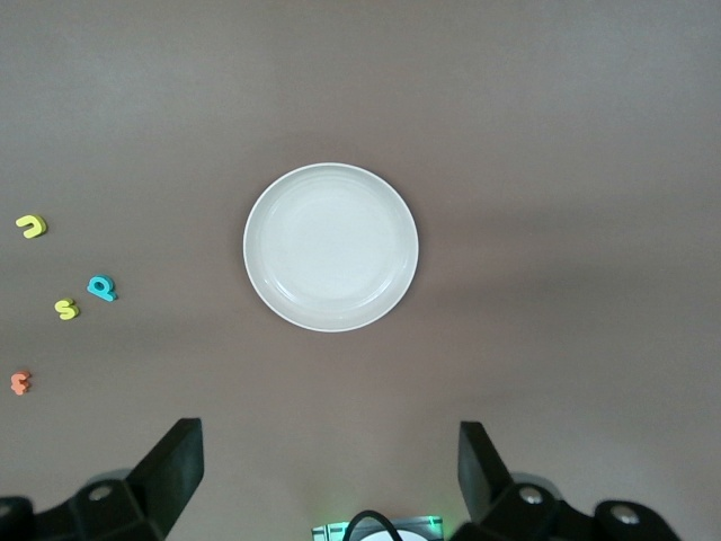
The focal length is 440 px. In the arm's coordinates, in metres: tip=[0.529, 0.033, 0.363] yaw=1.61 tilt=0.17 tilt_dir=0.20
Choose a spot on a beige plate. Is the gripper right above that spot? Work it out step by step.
Beige plate: at (330, 247)
Going straight down, the gripper lands at: (342, 238)
Error right in the picture ≈ -0.014 m
Error up in the picture ≈ -0.010 m
Picture right, in the arm's axes = (cos(yaw), sin(yaw)) = (cos(1.61), sin(1.61)) = (-0.039, 0.999)
Picture up, in the arm's axes = (-sin(yaw), cos(yaw)) = (-0.999, -0.039)
Move = error right * picture right + error up * picture up = -0.014 * (-0.039, 0.999) + (-0.010) * (-0.999, -0.039) = (0.011, -0.014) m
New position = tip + move = (0.529, 0.033) + (0.011, -0.014) = (0.540, 0.019) m
Length of the move = sqrt(0.011^2 + (-0.014)^2) = 0.018 m
Lined up (within 0.02 m)? 0.018 < 0.02, so yes
